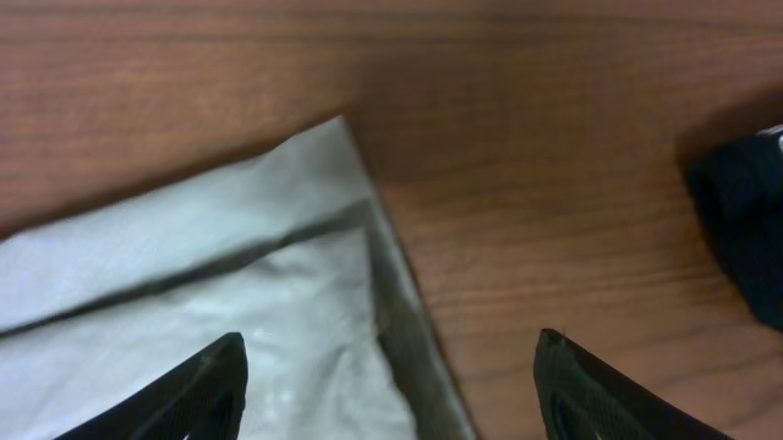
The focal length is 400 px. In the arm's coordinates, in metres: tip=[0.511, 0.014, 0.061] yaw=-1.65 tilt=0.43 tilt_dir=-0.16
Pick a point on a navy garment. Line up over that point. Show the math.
Navy garment: pixel (735, 177)
Spot straight below the gripper: (381, 303)
Error right in the image ≈ 0.133 m
Error up in the image ≈ 0.052 m
Image right, in the arm's axes = (cos(yaw), sin(yaw)) = (cos(-1.65), sin(-1.65)) = (-0.079, -0.997)
Image up, in the arm's axes = (-sin(yaw), cos(yaw)) = (0.997, -0.079)
Move = error right × image right + error up × image up = 0.133 × (-0.079, -0.997) + 0.052 × (0.997, -0.079) = (0.041, -0.137) m
Target = tip + move = (0.511, 0.014) + (0.041, -0.137) = (0.552, -0.123) m
Distance to move = √(0.041² + (-0.137)²) = 0.143 m
Lined up before the move (within 0.02 m)? 0.143 ≥ 0.02, so no
